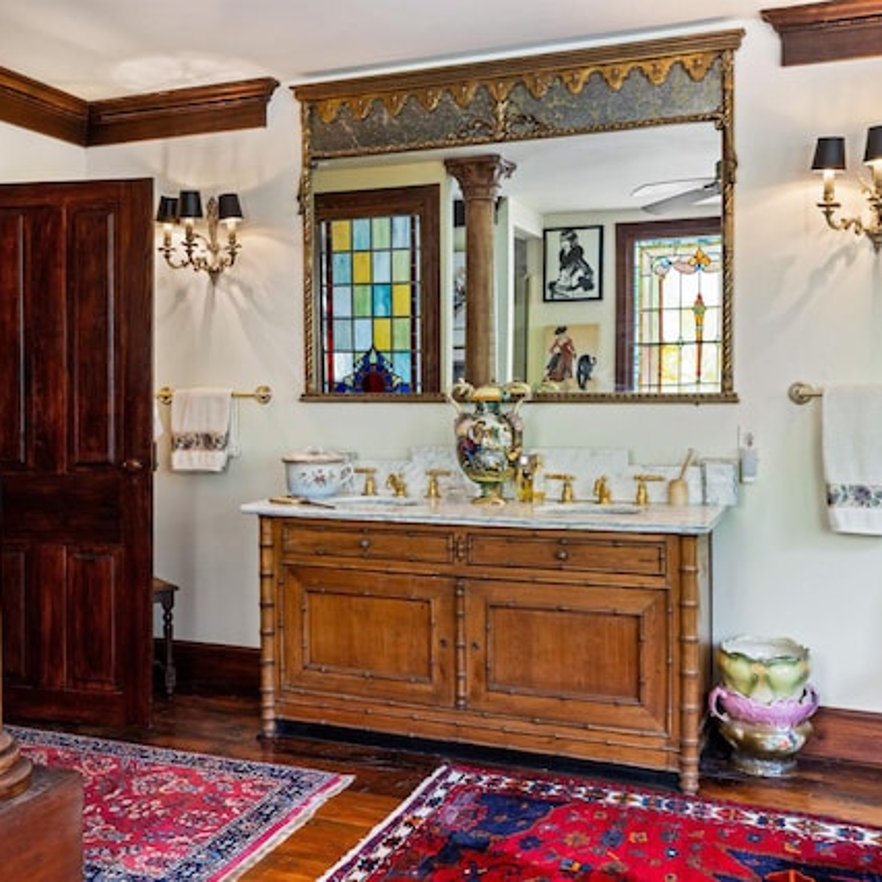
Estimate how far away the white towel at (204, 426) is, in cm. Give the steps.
Opposite edges: (200, 388), (200, 473)
Real size ≈ 36.7 cm
Apparent size = 473 - 388 = 85 px
Focal length ≈ 1070 px
Depth = focal length × real size / apparent size = 1070 × 36.7 / 85 = 462.0 cm
